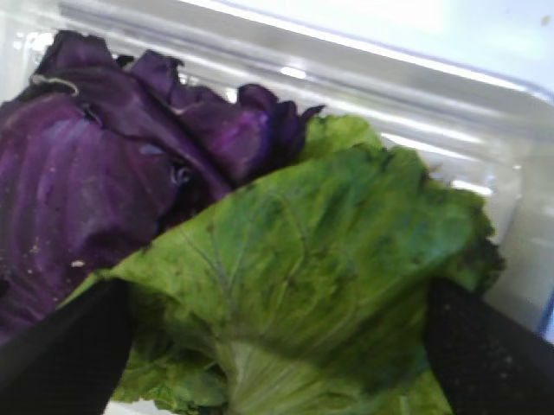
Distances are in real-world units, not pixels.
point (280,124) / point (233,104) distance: 1.5 centimetres
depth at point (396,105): 14.1 centimetres
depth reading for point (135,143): 11.7 centimetres
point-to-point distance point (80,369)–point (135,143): 5.7 centimetres
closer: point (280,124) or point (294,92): Point (280,124)
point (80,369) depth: 9.3 centimetres
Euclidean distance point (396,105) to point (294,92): 3.4 centimetres
